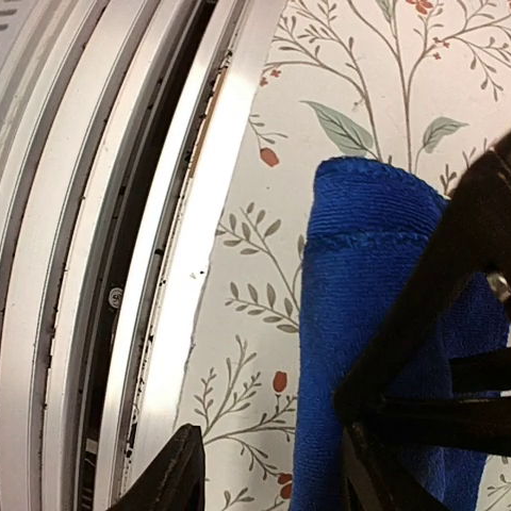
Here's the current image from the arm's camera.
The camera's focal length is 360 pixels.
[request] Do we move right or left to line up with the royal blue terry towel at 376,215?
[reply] I'm going with right.
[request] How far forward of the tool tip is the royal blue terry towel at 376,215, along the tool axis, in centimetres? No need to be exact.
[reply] About 3 cm.
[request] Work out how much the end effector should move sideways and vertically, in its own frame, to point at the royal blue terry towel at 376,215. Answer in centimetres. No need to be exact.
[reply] It's 3 cm to the right and 5 cm up in the gripper's frame.
